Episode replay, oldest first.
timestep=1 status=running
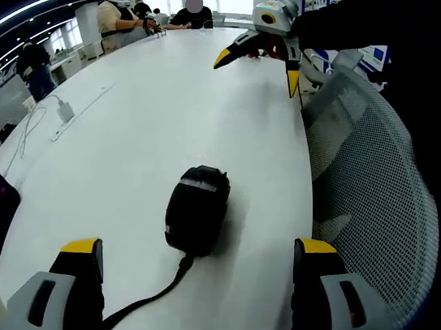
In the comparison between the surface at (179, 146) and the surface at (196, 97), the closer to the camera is the surface at (179, 146).
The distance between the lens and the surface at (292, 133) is 12.5 inches.
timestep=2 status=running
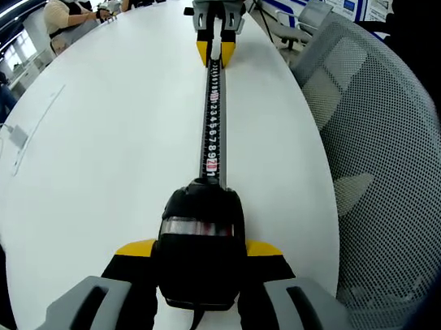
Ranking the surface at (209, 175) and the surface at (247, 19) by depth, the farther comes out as the surface at (247, 19).
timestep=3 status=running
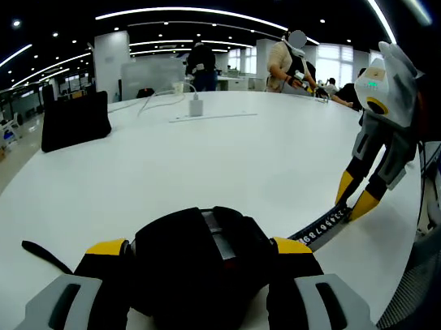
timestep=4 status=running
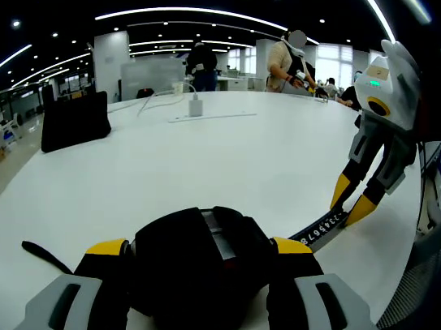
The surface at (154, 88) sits 40.4 inches from the camera.
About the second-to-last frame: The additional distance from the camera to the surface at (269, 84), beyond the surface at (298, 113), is 31.3 inches.
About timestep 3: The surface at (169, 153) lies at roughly 12.3 inches from the camera.
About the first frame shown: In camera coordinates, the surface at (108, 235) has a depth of 7.1 inches.
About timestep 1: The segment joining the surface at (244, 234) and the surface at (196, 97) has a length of 12.9 inches.
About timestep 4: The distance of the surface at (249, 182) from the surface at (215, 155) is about 3.6 inches.
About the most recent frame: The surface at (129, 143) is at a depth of 13.6 inches.
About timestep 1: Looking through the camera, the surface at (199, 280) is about 6.3 inches away.
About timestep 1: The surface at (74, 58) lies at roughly 75.4 inches from the camera.
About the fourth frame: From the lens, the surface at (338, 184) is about 7.2 inches away.
